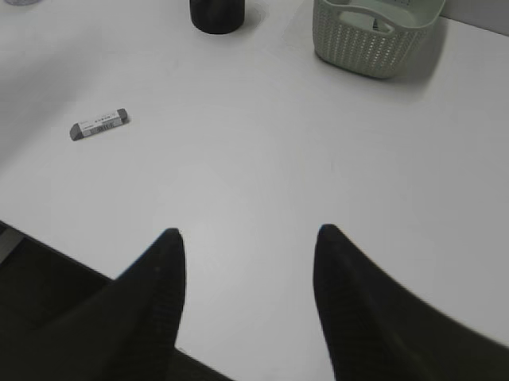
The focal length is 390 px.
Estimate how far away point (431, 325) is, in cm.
7.0
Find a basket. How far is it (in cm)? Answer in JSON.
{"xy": [370, 48], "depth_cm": 47.3}
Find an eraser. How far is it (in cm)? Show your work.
Location: (99, 124)
Endpoints: (69, 134), (127, 115)
Size in pixels = sqrt((127 - 69)^2 + (134 - 115)^2) = 61 px
True size ≈ 6.5 cm
Distance = focal length * true size / size in pixels = 390 * 6.5 / 61 = 41.6 cm
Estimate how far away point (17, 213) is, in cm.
38.4
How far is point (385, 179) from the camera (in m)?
0.424
